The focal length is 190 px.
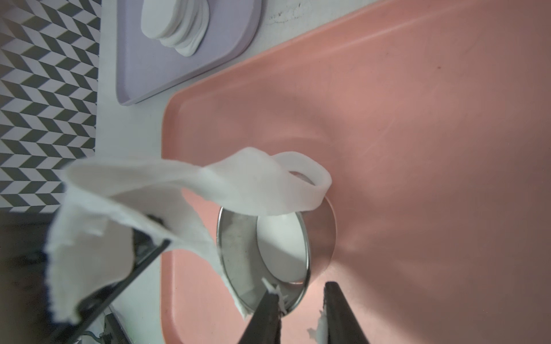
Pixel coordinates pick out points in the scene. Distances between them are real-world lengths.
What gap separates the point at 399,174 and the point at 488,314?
0.064 m

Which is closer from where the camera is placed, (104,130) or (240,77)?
(240,77)

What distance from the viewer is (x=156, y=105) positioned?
0.252 m

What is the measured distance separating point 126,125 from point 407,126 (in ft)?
1.266

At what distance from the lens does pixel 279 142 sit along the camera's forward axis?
5.46 inches

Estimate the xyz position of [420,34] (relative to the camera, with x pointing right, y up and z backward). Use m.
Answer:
(0.066, 0.066, -0.094)

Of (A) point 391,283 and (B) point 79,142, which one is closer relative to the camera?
(A) point 391,283

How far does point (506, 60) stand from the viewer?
78mm

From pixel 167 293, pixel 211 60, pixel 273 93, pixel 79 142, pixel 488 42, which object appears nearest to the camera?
pixel 488 42

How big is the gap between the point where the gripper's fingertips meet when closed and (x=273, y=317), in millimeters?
25

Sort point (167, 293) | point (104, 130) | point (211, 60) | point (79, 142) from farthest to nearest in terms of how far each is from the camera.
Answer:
point (79, 142), point (104, 130), point (167, 293), point (211, 60)

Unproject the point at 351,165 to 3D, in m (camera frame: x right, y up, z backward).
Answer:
(0.038, 0.007, -0.111)

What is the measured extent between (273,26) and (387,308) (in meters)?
0.186

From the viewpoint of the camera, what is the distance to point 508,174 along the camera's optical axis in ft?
0.252

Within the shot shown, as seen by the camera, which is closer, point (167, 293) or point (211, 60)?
point (211, 60)

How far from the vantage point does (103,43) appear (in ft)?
1.267

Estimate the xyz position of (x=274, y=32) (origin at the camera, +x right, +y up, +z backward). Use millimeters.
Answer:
(-8, 102, -143)

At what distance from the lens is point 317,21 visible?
124mm

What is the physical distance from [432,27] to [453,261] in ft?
0.336

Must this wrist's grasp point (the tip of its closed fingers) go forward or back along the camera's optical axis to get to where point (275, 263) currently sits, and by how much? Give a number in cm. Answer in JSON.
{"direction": "forward", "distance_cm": 3.9}

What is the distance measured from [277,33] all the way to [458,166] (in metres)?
0.137

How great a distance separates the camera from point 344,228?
114 millimetres

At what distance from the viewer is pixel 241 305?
0.356ft

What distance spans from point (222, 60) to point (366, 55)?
0.123 metres

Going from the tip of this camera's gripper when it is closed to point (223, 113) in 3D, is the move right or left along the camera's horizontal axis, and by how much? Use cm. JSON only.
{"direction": "left", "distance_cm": 6.1}

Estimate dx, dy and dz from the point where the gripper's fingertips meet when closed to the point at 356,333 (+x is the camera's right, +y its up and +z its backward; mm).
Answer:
(18, 5, 33)

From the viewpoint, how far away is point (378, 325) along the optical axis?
10.5cm
